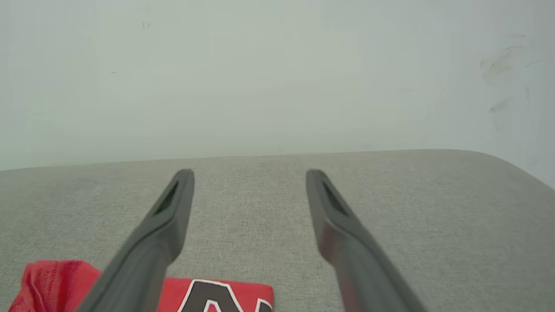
Q: Which one's nearer, point (147, 2) or point (264, 213)?
A: Point (264, 213)
Q: Identify whichever of point (452, 0) and point (33, 155) lies farther from the camera.
A: Point (33, 155)
Q: what is distance of point (1, 105) to the camera
A: 67.1 centimeters
Q: What distance is point (240, 87) from the camera at?
A: 64.2 centimeters
Q: Tell me the distance between point (1, 105) and point (438, 49).
A: 107.4 centimeters
Q: How far away from the viewer does point (438, 49) sit?
A: 60.9 centimeters
Q: Point (452, 0) is how far from point (240, 87)?
A: 44.7 centimeters
